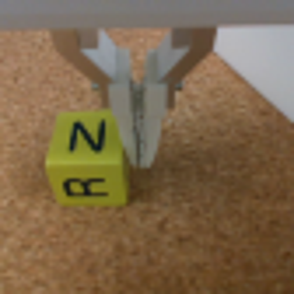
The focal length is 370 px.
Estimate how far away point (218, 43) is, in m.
0.251
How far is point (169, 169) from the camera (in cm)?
20.0
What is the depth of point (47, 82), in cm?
24.8
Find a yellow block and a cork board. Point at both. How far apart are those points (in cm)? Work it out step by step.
Yellow block: pixel (85, 166), depth ≈ 18.7 cm
Cork board: pixel (215, 211), depth ≈ 18.3 cm
Difference in the image plane ≈ 6.9 cm
Depth difference = 18.7 − 18.3 = 0.4 cm
Distance = √(difference in the image plane² + depth difference²) = √(6.9² + 0.4²) = 6.9 cm
